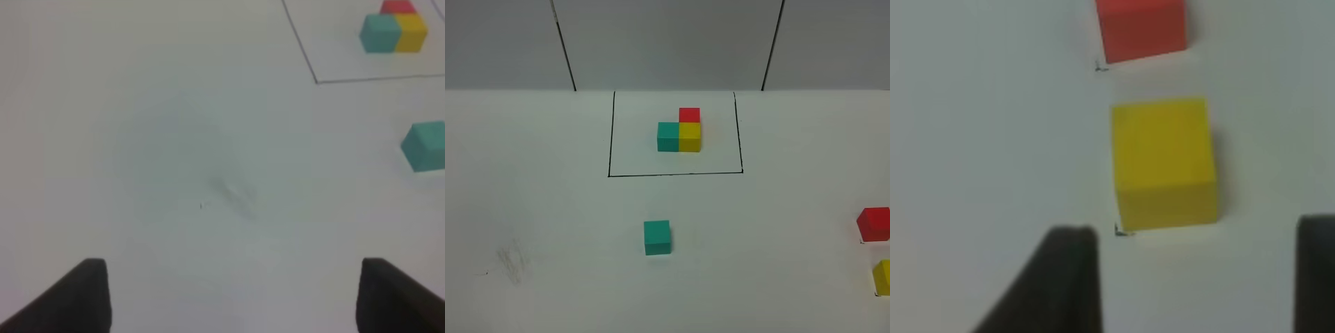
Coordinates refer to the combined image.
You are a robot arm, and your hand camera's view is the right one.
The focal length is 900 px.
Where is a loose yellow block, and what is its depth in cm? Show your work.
Pixel: (1164, 162)
Endpoints: (1157, 99), (1171, 227)
Apparent size = √((1171 - 1157)² + (227 - 99)²) = 129 px
True size ≈ 5.4 cm
Depth = focal length · true size / apparent size = 900 · 5.4 / 129 = 37.7 cm
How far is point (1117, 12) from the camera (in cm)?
41.1
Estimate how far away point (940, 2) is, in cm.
47.9
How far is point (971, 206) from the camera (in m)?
0.40
